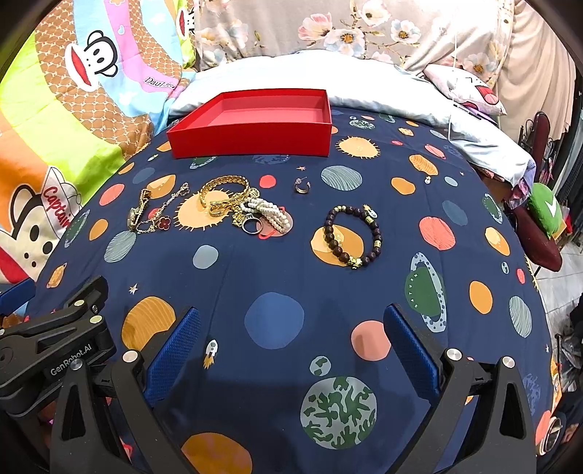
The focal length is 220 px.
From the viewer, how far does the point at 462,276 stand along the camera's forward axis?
0.174 metres

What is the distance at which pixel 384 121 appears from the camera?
0.419 metres

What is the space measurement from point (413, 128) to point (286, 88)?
29.9 centimetres

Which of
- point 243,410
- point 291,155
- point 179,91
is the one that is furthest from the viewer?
point 179,91

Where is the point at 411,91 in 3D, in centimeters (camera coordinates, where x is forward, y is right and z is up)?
(61.3, 44.6, 57.5)

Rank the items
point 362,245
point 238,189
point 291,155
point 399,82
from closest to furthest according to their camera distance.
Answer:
1. point 362,245
2. point 238,189
3. point 291,155
4. point 399,82

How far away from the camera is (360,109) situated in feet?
1.480

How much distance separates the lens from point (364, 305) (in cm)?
16.3

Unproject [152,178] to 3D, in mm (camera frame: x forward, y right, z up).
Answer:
(279, -209, 99)

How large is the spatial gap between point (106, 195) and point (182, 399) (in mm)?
327

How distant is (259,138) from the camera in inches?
11.09

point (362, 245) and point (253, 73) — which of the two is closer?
point (362, 245)

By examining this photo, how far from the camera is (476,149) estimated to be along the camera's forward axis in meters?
0.432

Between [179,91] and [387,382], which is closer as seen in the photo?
[387,382]

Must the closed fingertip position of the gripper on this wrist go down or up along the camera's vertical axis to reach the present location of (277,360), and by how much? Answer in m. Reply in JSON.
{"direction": "down", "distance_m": 0.041}

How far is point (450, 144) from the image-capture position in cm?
38.2

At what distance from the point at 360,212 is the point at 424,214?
0.271ft

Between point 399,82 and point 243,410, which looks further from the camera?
point 399,82

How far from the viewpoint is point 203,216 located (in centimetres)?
22.6

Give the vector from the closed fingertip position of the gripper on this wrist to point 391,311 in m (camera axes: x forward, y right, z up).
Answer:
(-0.026, 0.049, 0.003)

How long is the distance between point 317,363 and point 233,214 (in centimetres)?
16.5

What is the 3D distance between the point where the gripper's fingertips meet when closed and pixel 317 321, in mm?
36

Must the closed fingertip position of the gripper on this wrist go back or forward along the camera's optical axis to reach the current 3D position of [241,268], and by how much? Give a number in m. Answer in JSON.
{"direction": "forward", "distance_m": 0.056}

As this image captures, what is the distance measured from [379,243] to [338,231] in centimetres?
4.1

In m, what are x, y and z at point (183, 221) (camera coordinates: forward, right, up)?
(0.221, -0.118, 0.025)

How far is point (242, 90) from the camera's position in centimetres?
41.7

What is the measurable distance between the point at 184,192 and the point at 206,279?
0.134 meters
